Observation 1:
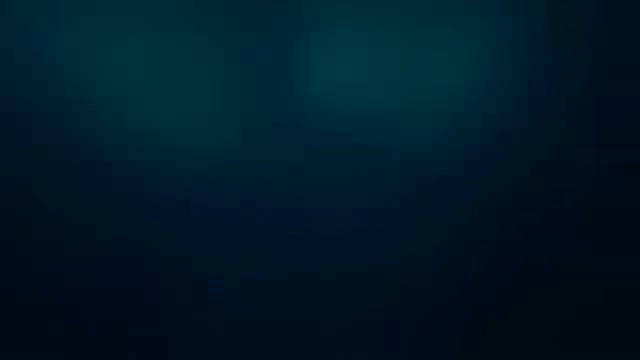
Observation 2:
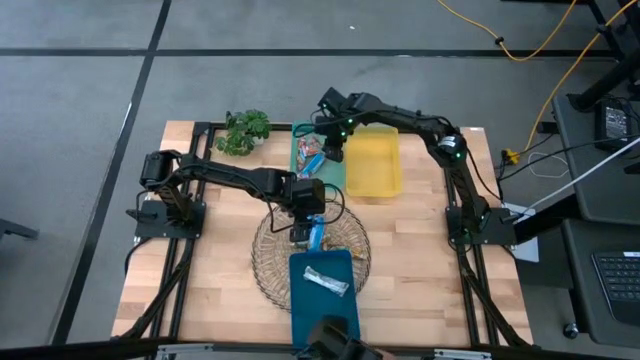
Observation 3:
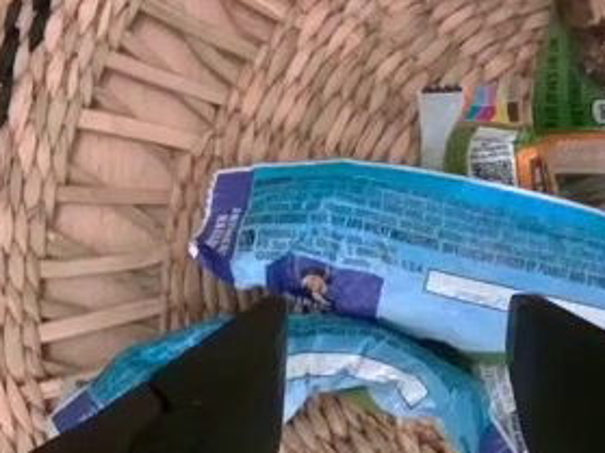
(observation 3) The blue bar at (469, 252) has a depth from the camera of 0.157m.
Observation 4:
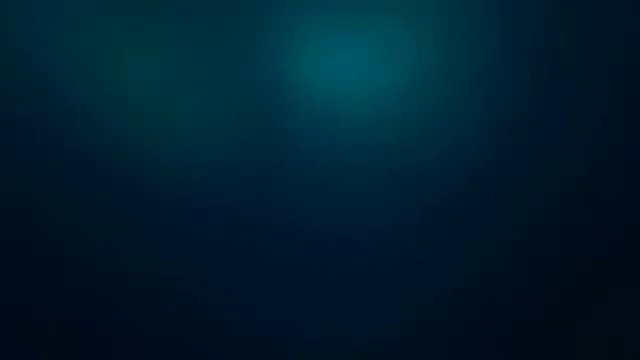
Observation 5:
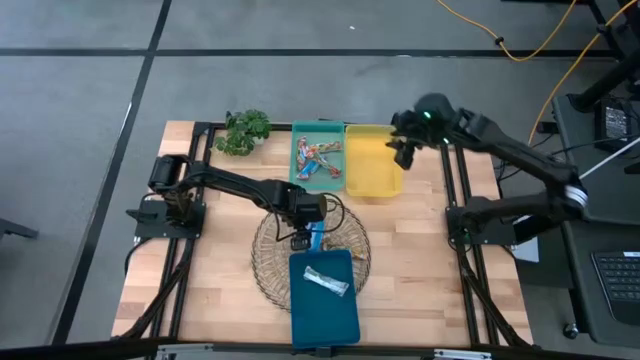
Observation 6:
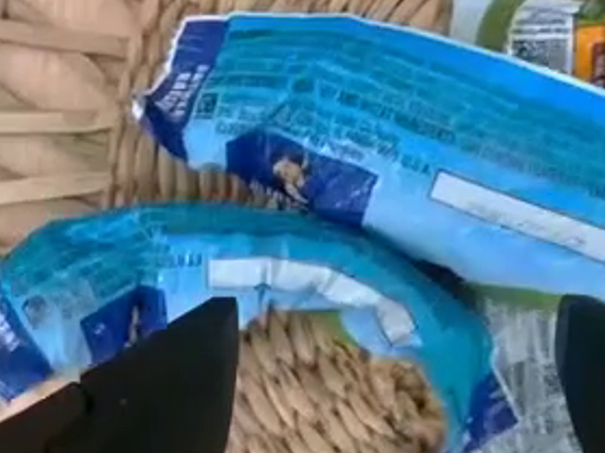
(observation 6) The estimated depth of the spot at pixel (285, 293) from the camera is 0.123m.
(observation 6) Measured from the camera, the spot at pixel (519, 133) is 0.116m away.
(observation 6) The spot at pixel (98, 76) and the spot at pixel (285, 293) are 0.067m apart.
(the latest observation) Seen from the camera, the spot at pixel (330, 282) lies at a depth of 0.121m.
